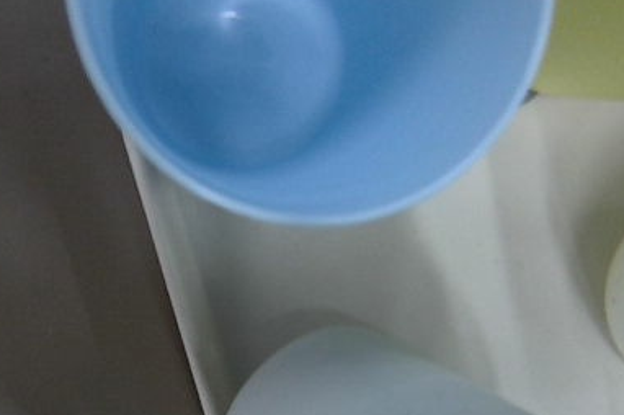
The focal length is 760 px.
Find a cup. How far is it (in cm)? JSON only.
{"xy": [314, 62], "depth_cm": 19.2}
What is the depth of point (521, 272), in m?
0.215
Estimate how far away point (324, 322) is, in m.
0.209
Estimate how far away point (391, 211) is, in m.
0.118
